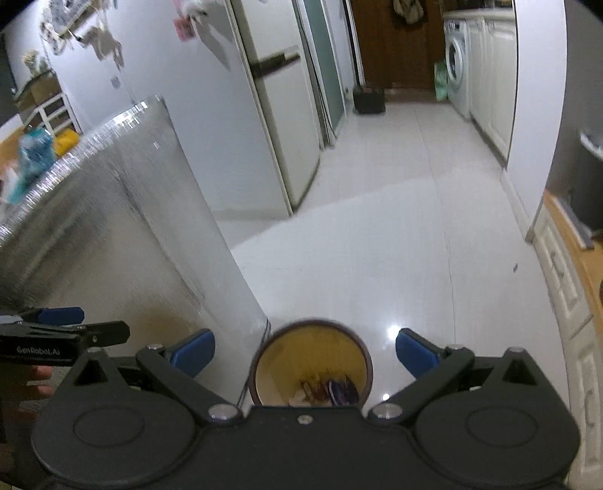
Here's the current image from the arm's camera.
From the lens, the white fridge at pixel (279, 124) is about 103.1 cm away.
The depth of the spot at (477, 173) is 127.7 cm.
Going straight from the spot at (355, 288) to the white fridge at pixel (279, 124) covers 70.3 cm.
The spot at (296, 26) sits 104.7 cm from the camera.
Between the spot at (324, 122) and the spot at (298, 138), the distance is 49.3 cm.
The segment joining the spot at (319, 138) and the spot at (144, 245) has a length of 141.8 cm.
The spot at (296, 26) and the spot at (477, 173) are 122.9 cm apart.
